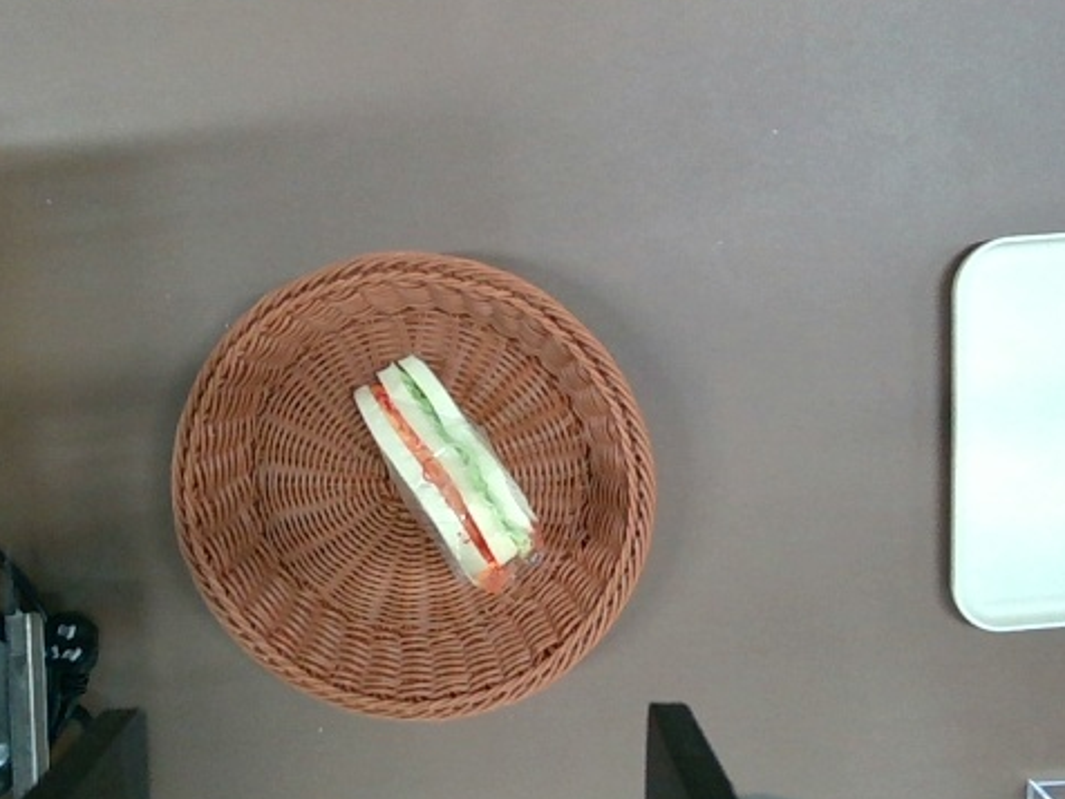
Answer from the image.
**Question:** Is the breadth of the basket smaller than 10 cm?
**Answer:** No.

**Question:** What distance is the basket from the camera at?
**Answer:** About 57.8 cm.

